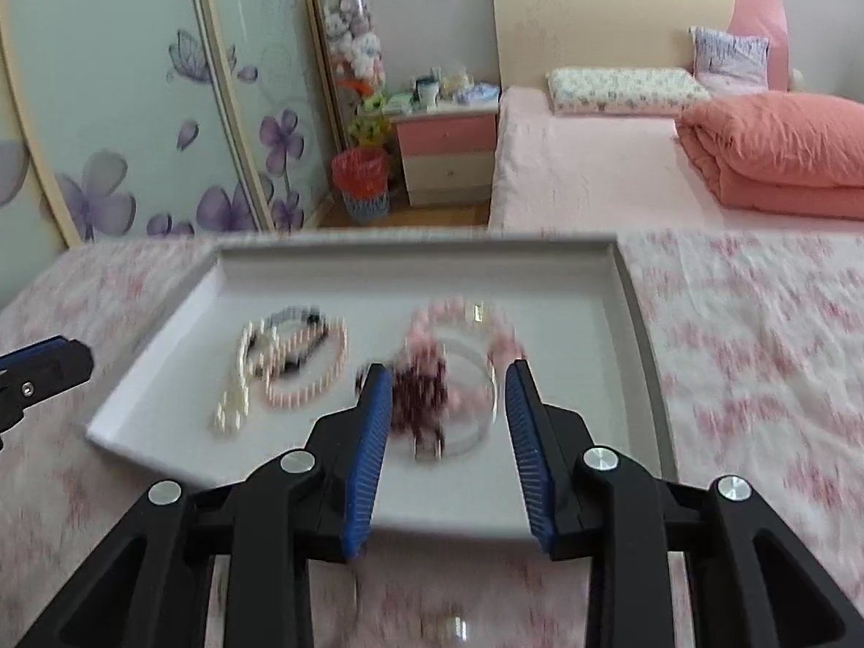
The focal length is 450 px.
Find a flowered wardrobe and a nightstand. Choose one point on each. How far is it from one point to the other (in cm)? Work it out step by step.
Flowered wardrobe: pixel (94, 39), depth ~ 78.0 cm
Nightstand: pixel (448, 142), depth ~ 187.6 cm
Offset in the image plane ~ 91.0 cm
Depth offset = 187.6 - 78.0 = 109.6 cm
Straight-line distance = sqrt(offset in the image plane**2 + depth offset**2) = sqrt(91.0**2 + 109.6**2) = 142.5 cm
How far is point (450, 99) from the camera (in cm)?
189.0
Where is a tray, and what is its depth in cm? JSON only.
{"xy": [565, 293], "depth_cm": 29.7}
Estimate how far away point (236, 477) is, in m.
0.199
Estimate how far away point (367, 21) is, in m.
1.796
